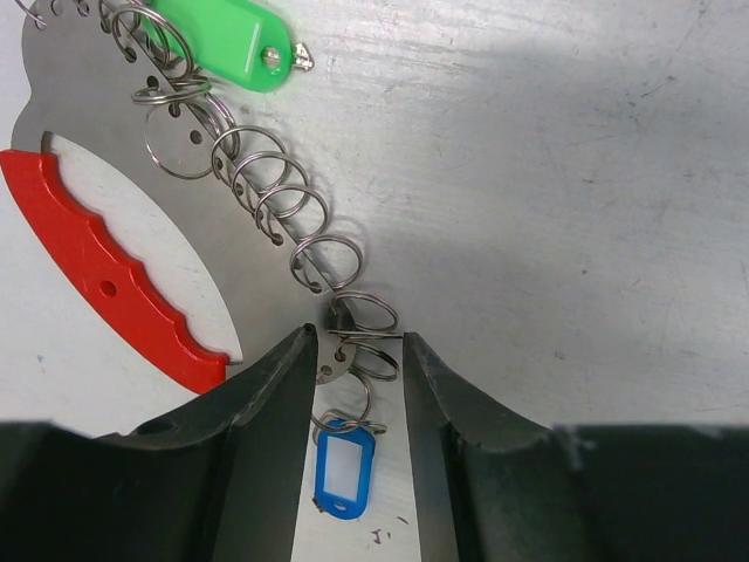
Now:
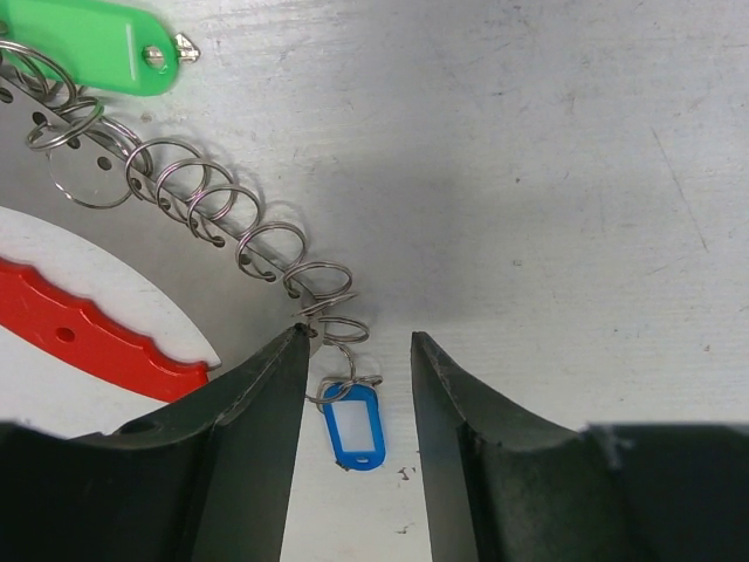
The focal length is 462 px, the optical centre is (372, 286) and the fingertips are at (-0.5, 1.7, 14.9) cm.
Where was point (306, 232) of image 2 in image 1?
[364, 255]
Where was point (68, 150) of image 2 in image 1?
[167, 116]
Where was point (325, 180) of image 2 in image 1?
[392, 216]
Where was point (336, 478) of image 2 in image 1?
[307, 516]
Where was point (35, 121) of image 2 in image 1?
[148, 83]
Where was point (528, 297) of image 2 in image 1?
[561, 395]
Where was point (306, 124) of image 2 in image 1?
[390, 157]
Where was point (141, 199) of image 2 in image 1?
[218, 178]
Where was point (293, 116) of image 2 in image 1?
[380, 146]
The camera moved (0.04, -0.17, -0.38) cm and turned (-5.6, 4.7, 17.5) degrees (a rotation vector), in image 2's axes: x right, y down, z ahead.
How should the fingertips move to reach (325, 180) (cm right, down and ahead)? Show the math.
In image 1: (392, 216)
Lens distortion: small
Without the rotation = (392, 216) rotated by (5.6, -4.7, -17.5) degrees = (325, 172)
Disparity in y = 172 − 180 = -8 px, too small to triangulate
Depth ≈ 14.3 cm
Right of the camera = (x − centre x) × depth / focal length = (325 − 372) × 14.3 / 462 = -1.5 cm
Down from the camera = (y − centre y) × depth / focal length = (180 − 286) × 14.3 / 462 = -3.3 cm
Offset = (right, down, depth) − fingertips = (-1.5, -3.3, 14.3) − (-0.5, 1.7, 14.9) = (-1.0, -5.0, -0.6) cm
Between the fingers? no
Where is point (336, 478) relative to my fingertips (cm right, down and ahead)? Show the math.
In image 1: (307, 516)
Lens distortion: small
Without the rotation = (307, 516) rotated by (5.6, -4.7, -17.5) degrees = (336, 478)
Disparity in x = 336 − 336 = 0 px, too small to triangulate
Depth ≈ 21.3 cm
Right of the camera = (x − centre x) × depth / focal length = (336 − 372) × 21.3 / 462 = -1.7 cm
Down from the camera = (y − centre y) × depth / focal length = (478 − 286) × 21.3 / 462 = 8.9 cm
Offset = (right, down, depth) − fingertips = (-1.7, 8.9, 21.3) − (-0.5, 1.7, 14.9) = (-1.2, 7.2, 6.4) cm
Between the fingers? no
